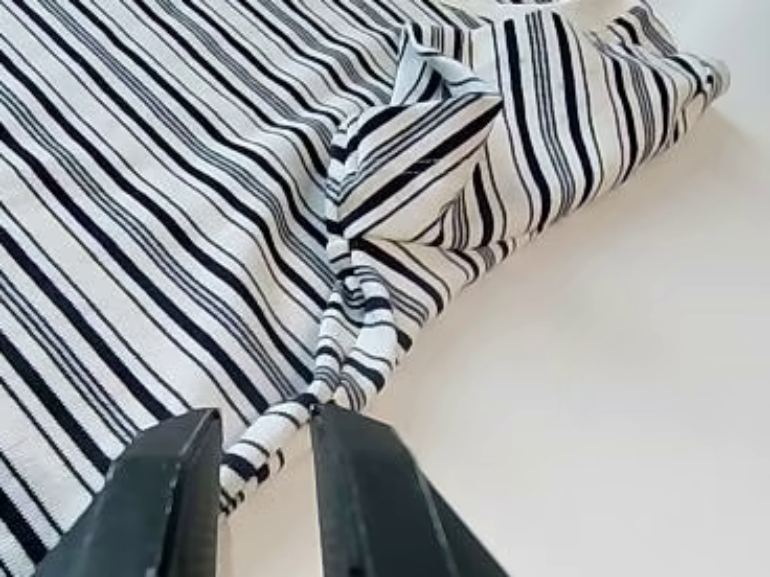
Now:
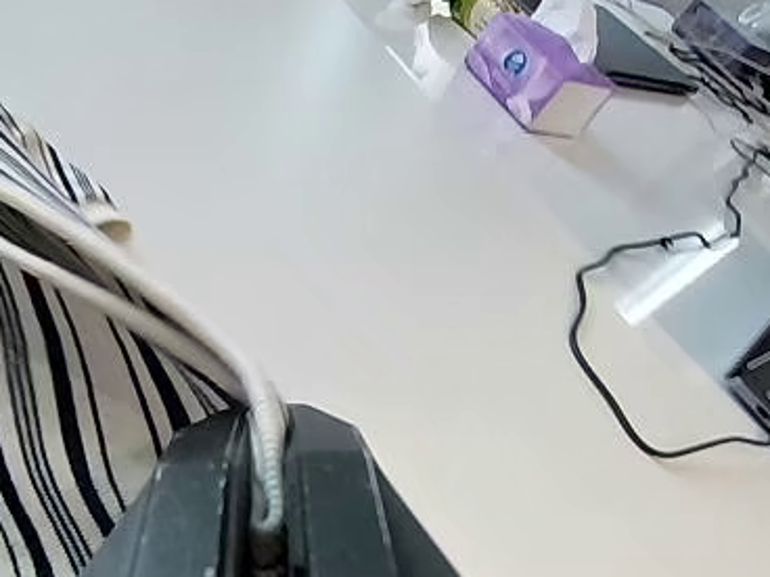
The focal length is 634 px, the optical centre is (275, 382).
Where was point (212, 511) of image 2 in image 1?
on the gripper
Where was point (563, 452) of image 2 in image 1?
out of view
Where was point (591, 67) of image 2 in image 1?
out of view
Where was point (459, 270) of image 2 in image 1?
out of view
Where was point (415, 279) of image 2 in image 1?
out of view
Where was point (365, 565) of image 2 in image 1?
on the gripper
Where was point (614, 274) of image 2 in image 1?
out of view
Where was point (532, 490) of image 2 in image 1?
out of view
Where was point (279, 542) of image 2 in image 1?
on the gripper
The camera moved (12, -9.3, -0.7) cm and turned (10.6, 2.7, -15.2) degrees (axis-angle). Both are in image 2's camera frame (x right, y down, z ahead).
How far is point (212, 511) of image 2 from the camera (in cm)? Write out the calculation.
Match in image 1: it moves with the camera, so can't triangulate
Depth ~ 6.9 cm
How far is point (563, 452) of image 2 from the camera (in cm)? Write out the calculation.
Match in image 1: out of view, so can't triangulate
Depth ~ 38.4 cm
